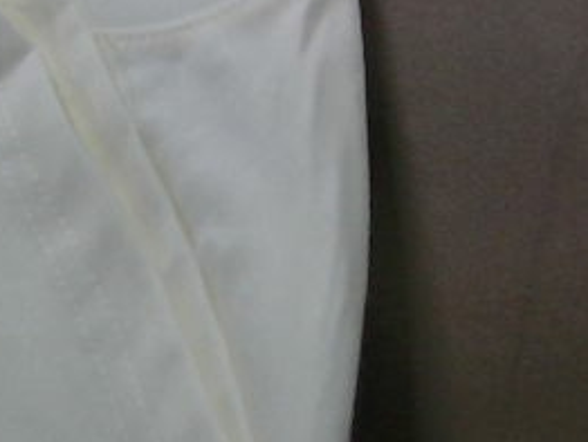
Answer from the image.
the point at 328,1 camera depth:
0.197 meters.
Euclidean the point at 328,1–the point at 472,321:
0.065 meters.
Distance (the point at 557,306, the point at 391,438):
0.037 meters.
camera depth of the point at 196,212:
0.203 meters.
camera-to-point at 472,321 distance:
0.189 meters.
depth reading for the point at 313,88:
0.198 meters.
